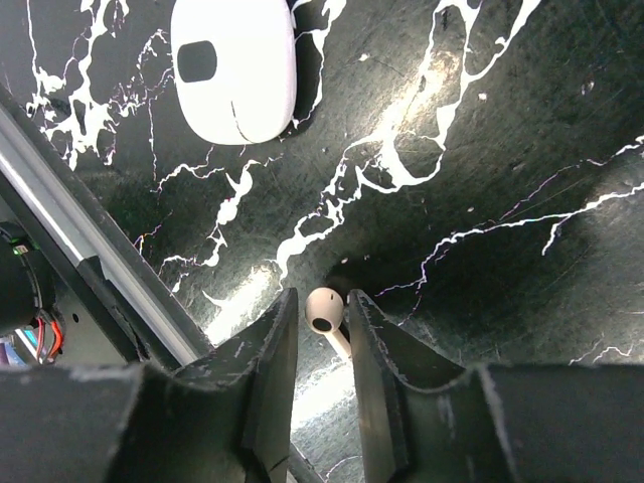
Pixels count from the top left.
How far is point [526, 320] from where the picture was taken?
0.125 metres
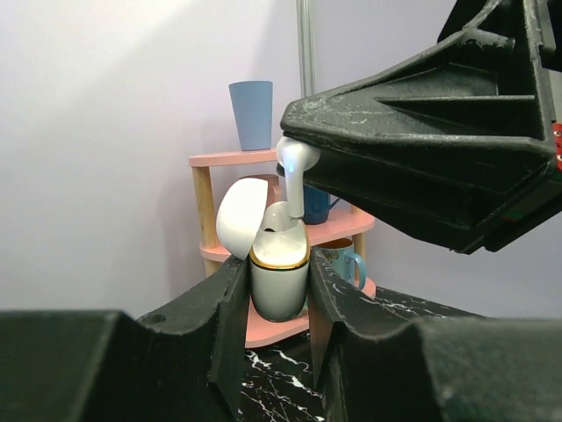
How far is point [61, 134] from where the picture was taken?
0.573 metres
